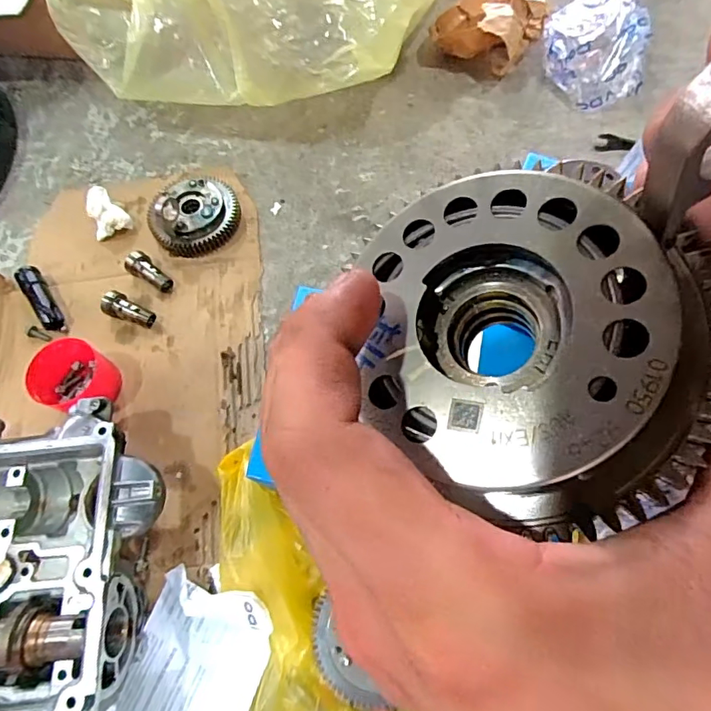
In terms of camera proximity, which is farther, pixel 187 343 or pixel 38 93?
pixel 38 93

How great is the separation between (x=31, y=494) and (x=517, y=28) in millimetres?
691

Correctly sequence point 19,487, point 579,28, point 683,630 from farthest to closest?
1. point 579,28
2. point 19,487
3. point 683,630

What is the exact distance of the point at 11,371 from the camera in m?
0.490

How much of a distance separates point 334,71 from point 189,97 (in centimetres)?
18.4

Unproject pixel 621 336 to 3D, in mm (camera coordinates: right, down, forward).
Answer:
(52, -4, 95)

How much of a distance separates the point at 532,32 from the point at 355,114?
0.772ft

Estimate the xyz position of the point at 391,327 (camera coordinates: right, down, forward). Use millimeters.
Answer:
(8, -7, 115)

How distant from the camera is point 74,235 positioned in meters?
0.560

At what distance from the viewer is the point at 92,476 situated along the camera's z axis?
0.387 meters

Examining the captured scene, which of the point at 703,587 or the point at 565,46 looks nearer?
the point at 703,587

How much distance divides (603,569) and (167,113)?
72.0 centimetres

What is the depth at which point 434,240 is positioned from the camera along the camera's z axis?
0.118 metres

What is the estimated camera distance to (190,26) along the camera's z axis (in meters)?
0.529

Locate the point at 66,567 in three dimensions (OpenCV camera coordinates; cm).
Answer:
(-21.4, 15.7, 36.2)

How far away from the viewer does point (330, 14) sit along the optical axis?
458mm

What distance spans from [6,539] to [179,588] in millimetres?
135

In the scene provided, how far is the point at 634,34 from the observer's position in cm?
57.3

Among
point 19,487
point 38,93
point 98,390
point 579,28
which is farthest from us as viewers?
point 38,93

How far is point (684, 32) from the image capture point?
2.156ft

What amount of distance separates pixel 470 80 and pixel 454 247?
63.3cm

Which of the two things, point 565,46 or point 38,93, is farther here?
point 38,93

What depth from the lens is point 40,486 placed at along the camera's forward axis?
1.325ft
